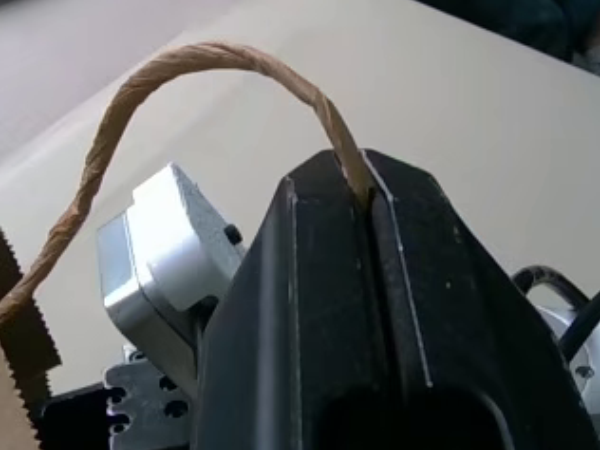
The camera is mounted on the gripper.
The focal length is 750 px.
Query: Depth comparison between pixel (226,261) and pixel (177,414): which is farther? Reply in plain English.
Result: Pixel (177,414) is more distant.
Query: Depth comparison between pixel (447,145) and pixel (338,135): which is farther? Reply in plain English.
Result: Pixel (447,145) is more distant.
Query: Depth comparison between pixel (401,323) and pixel (583,327): which is farther? Reply in plain English.
Result: Pixel (583,327) is more distant.
Query: Checking: how far is pixel (190,209) from my camera right now? (Unit: mm) Reply in plain English.
Result: Its depth is about 155mm.
Query: Determine the distance from pixel (190,209) to pixel (401,323). (Unit: mm) Reply in plain English.
Result: Approximately 95mm.
